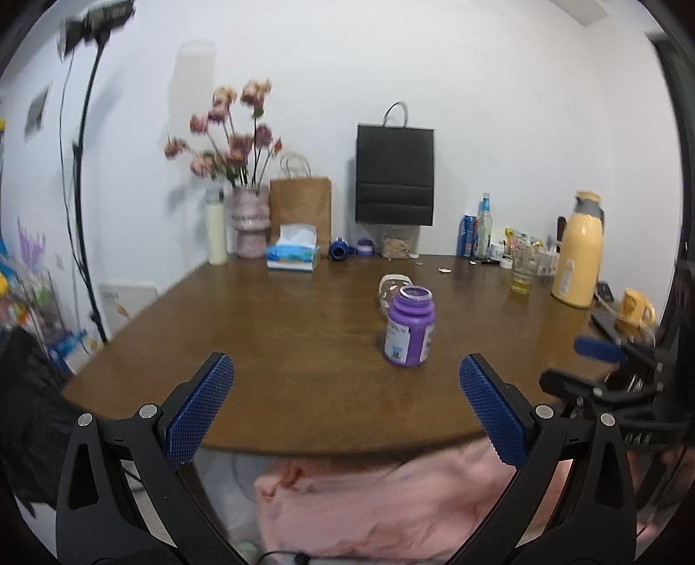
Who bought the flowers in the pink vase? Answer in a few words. Can't tell from the photo.
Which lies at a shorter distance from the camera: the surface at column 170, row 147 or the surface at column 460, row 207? The surface at column 170, row 147
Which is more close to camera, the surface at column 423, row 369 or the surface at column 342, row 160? The surface at column 423, row 369
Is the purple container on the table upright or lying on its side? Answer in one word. Upright
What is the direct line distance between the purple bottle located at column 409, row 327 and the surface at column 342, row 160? 71.9 cm
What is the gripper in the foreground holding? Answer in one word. Nothing
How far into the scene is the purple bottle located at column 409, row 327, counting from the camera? 31.8 cm
